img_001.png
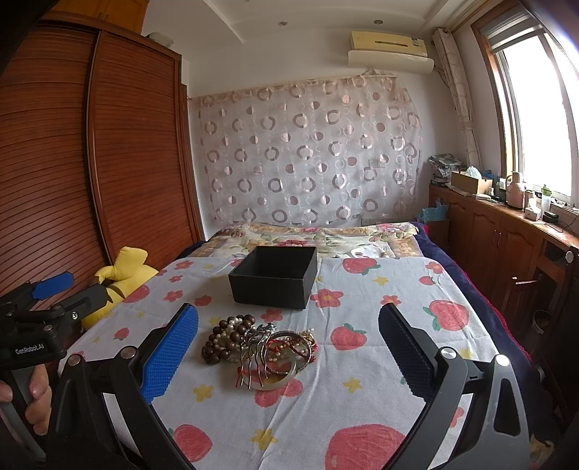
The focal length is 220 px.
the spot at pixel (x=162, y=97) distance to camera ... 3.2 feet.
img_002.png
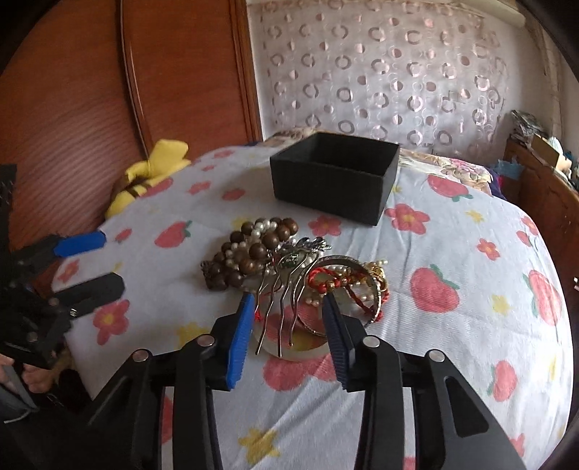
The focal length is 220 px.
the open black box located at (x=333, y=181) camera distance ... 0.7 feet.
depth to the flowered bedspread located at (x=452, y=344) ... 0.4 feet.
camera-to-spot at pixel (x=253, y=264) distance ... 0.5 feet.
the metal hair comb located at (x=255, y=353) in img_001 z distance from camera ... 0.8 feet.
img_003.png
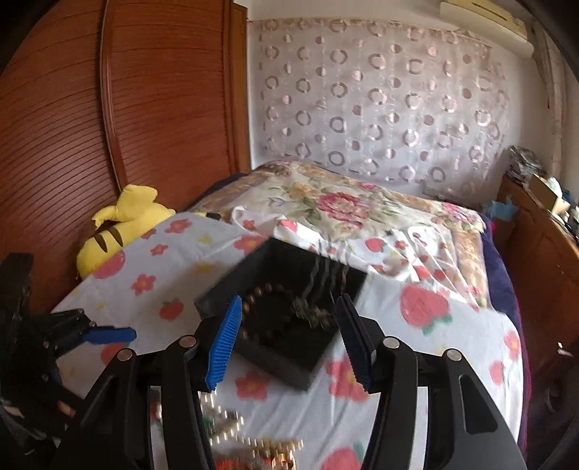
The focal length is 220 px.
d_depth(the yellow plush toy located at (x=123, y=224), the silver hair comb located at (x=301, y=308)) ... 1.1 feet.
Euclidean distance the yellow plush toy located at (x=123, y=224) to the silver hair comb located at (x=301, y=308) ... 2.1 feet.
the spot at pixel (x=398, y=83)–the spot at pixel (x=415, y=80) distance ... 0.5 feet.
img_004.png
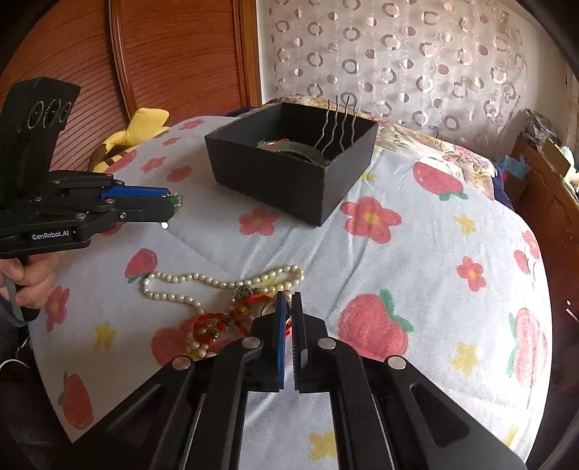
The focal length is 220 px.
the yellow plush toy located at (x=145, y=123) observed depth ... 1.7 feet.
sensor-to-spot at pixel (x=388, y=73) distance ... 4.2 feet.
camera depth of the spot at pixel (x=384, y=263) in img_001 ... 1.5 feet.
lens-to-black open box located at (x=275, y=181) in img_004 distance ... 0.6 feet.
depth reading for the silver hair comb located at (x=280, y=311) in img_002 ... 0.5 feet.
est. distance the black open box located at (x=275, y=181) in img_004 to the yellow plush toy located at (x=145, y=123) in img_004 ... 2.1 feet.
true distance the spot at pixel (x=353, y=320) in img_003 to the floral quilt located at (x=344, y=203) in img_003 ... 3.3 feet.
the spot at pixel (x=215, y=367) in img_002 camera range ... 0.2 feet.
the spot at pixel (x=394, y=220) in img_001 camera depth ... 6.8 feet.
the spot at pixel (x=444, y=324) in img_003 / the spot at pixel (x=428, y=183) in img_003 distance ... 6.0 feet.
